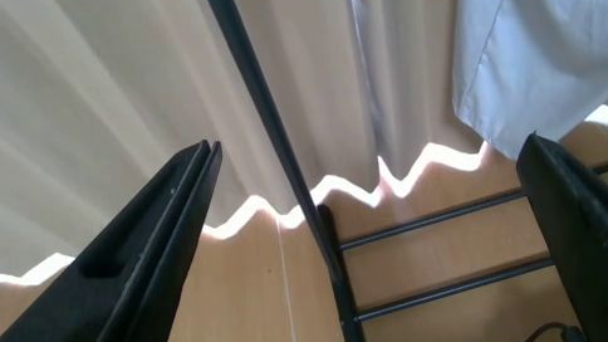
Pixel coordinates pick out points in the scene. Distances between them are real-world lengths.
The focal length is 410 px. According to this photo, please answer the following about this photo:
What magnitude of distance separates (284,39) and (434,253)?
1.782 feet

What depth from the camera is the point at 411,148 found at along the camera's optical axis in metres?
0.835

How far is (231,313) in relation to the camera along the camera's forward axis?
0.900 metres

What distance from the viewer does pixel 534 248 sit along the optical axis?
2.638 feet

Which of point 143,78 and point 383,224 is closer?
point 143,78

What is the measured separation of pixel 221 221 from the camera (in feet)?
3.184

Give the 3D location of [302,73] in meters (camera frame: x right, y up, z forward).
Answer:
(-0.001, 0.159, 0.661)

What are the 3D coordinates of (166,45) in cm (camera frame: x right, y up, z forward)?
(-18.9, 17.4, 58.0)

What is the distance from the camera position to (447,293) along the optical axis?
79.4 centimetres

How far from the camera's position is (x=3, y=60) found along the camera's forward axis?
1.898 ft

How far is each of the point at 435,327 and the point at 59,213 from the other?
0.762 m

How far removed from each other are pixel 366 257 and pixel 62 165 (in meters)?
0.615

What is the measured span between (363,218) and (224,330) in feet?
1.278

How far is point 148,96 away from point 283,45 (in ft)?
0.736

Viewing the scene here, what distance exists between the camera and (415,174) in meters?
0.960

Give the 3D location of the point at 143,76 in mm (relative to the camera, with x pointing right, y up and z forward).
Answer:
(-236, 142, 623)

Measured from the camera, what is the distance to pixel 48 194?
2.566ft

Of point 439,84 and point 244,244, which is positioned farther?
point 244,244

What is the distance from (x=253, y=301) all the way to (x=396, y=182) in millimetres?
423

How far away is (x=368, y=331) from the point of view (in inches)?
31.38

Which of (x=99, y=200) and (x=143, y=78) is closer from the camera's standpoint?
(x=143, y=78)
